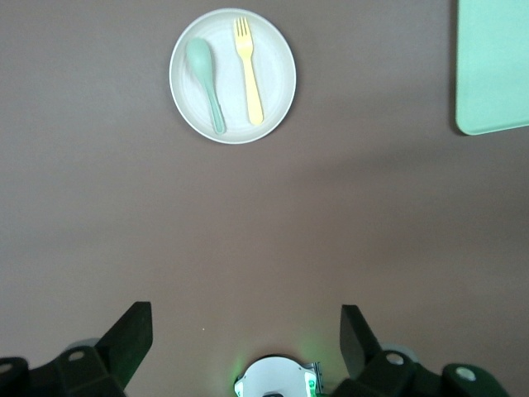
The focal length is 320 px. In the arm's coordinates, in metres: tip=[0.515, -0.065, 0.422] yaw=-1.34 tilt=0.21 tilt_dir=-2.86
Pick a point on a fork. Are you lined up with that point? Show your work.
Fork: at (249, 70)
Spot straight below the gripper: (258, 168)
Gap right in the picture ≈ -0.010 m
Gap up in the picture ≈ 0.160 m
Picture right, in the arm's axes = (cos(yaw), sin(yaw)) = (cos(-1.34), sin(-1.34)) = (0.229, -0.973)
Picture up, in the arm's axes = (-sin(yaw), cos(yaw)) = (0.973, 0.229)
Move = gap right × picture right + gap up × picture up = -0.010 × (0.229, -0.973) + 0.160 × (0.973, 0.229) = (0.153, 0.046) m
Goal = tip + move = (0.515, -0.065) + (0.153, 0.046) = (0.668, -0.019) m
Length of the move = √(0.153² + 0.046²) = 0.160 m
Lined up (within 0.02 m)? 0.160 ≥ 0.02, so no
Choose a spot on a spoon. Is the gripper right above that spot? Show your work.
Spoon: at (205, 74)
Spot straight below the gripper: (258, 168)
Gap right in the picture ≈ -0.079 m
Gap up in the picture ≈ 0.155 m
Picture right, in the arm's axes = (cos(yaw), sin(yaw)) = (cos(-1.34), sin(-1.34)) = (0.229, -0.973)
Picture up, in the arm's axes = (-sin(yaw), cos(yaw)) = (0.973, 0.229)
Move = gap right × picture right + gap up × picture up = -0.079 × (0.229, -0.973) + 0.155 × (0.973, 0.229) = (0.133, 0.112) m
Goal = tip + move = (0.515, -0.065) + (0.133, 0.112) = (0.648, 0.047) m
Length of the move = √(0.133² + 0.112²) = 0.174 m
Lined up (within 0.02 m)? 0.174 ≥ 0.02, so no
